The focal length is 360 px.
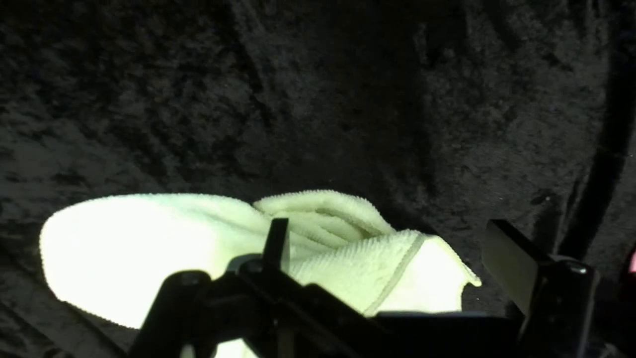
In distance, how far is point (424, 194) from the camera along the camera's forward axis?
0.775 ft

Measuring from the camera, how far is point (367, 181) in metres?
0.230

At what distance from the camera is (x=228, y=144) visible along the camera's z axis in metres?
0.215

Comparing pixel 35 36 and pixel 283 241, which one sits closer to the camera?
pixel 283 241

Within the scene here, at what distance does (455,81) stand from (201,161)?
6.23 inches

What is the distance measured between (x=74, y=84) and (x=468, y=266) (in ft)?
0.878

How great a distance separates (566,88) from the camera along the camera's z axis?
22.6cm

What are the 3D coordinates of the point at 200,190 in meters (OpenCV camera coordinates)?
(-0.072, 0.006, 0.220)

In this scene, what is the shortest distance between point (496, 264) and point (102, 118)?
212 millimetres

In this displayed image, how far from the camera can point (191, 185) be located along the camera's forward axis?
219mm

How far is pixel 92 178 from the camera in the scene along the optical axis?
0.211 metres

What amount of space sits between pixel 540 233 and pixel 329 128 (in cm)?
16.5

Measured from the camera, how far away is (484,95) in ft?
0.728

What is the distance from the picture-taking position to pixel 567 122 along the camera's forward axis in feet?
0.760

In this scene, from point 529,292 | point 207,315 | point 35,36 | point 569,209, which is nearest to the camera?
point 207,315

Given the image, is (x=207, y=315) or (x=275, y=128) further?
(x=275, y=128)

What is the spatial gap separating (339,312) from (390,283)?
0.132 metres

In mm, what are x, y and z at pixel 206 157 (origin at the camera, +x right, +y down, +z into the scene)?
(-67, -14, 215)

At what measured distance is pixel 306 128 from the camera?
21.7 cm

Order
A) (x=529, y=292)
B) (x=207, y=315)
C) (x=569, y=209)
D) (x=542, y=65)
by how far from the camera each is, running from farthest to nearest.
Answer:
(x=569, y=209)
(x=542, y=65)
(x=529, y=292)
(x=207, y=315)

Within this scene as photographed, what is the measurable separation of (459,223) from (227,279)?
7.01 inches

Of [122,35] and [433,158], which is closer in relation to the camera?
[122,35]

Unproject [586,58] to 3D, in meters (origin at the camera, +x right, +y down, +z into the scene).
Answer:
(0.162, -0.074, 0.222)
